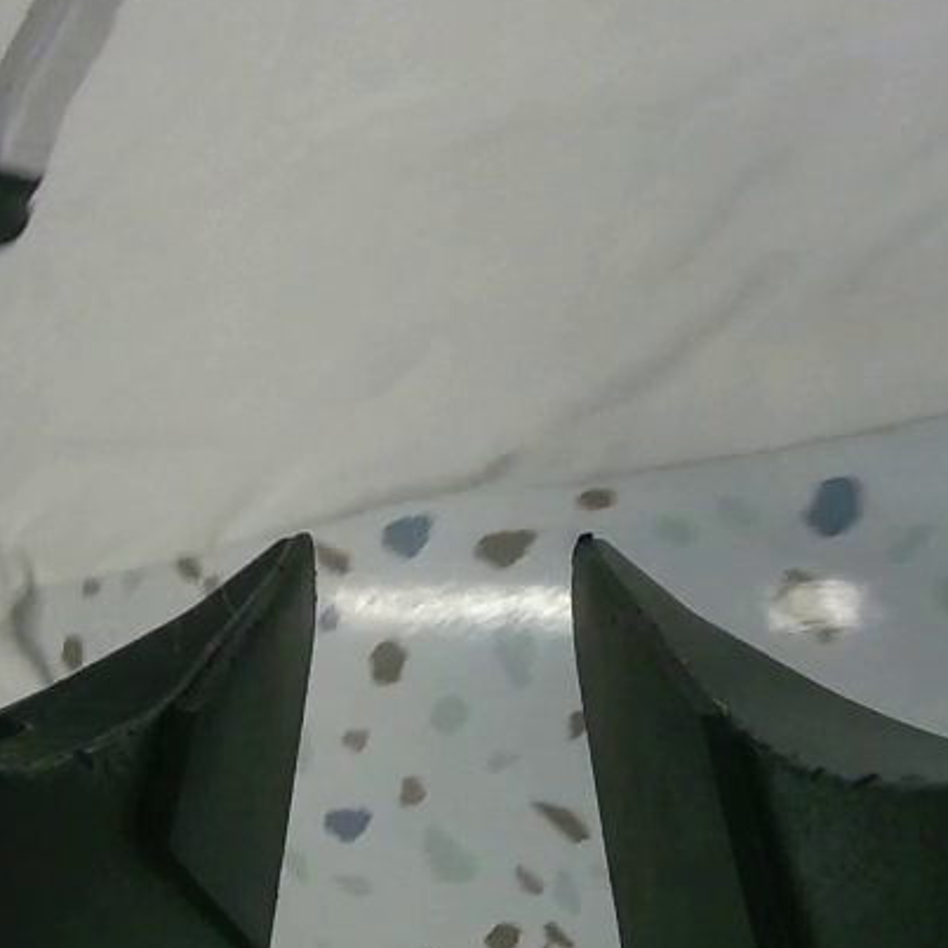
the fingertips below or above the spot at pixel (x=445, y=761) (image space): above
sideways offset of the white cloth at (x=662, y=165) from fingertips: right: 5.4 centimetres
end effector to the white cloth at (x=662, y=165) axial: 12.0 centimetres
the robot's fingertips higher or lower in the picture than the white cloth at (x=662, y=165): lower
